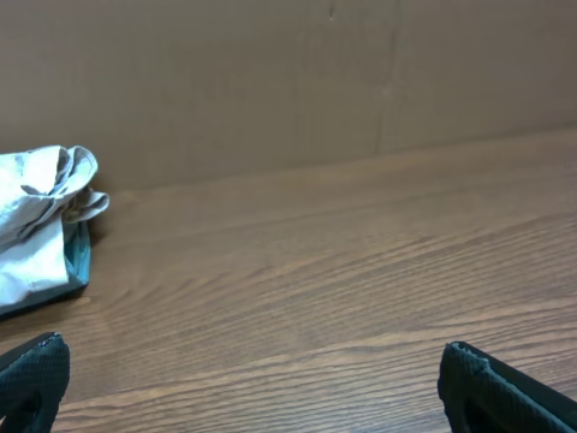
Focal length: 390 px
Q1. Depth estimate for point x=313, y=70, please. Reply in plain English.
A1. Measured from the camera, point x=313, y=70 is 0.571 m away.

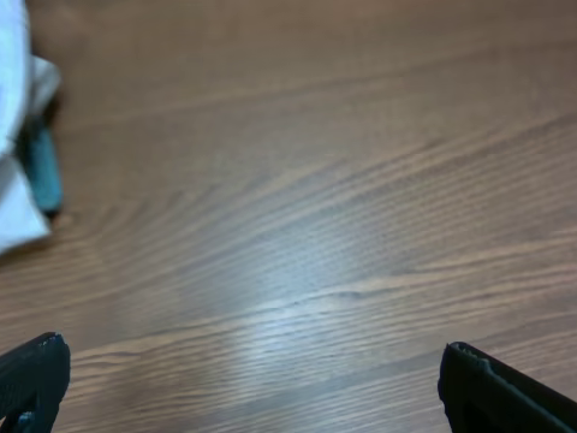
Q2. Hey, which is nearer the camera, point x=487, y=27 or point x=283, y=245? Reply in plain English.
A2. Of point x=487, y=27 and point x=283, y=245, the one in front from the camera's view is point x=283, y=245.

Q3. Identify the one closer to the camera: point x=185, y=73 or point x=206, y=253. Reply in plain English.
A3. Checking point x=185, y=73 against point x=206, y=253, the one with less depth is point x=206, y=253.

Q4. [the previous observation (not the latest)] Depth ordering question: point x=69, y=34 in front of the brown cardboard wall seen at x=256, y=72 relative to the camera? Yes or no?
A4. yes

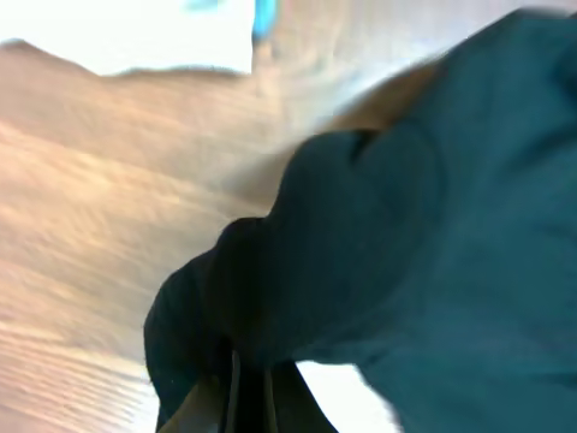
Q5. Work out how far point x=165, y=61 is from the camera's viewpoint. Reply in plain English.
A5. Measured from the camera, point x=165, y=61 is 0.262 m away.

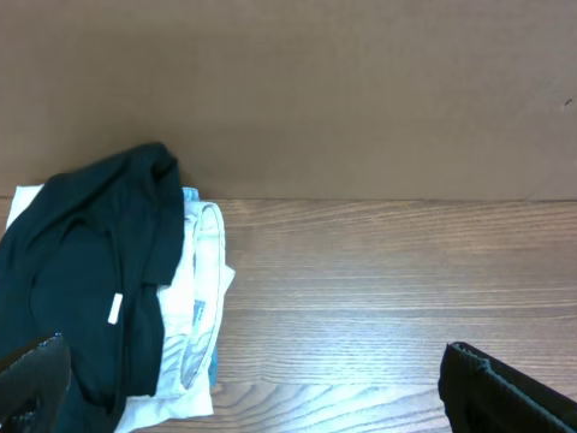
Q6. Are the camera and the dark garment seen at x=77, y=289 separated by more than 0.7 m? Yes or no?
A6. no

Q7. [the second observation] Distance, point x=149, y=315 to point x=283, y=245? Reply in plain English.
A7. From point x=149, y=315 to point x=283, y=245 it is 0.131 m.

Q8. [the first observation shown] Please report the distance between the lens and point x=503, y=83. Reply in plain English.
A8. The distance between the lens and point x=503, y=83 is 0.678 m.

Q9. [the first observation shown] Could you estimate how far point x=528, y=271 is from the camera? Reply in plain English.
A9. Along the camera's viewing axis, point x=528, y=271 is 0.399 m out.

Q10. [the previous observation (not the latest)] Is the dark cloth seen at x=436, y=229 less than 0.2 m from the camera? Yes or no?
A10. no

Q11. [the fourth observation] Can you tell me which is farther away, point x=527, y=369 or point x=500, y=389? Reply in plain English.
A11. Of point x=527, y=369 and point x=500, y=389, the one with the larger depth is point x=527, y=369.

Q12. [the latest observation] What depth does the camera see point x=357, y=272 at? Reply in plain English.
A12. In camera coordinates, point x=357, y=272 has a depth of 0.542 m.

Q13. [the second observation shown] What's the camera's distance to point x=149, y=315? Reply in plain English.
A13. From where the picture was taken, point x=149, y=315 is about 0.323 m away.

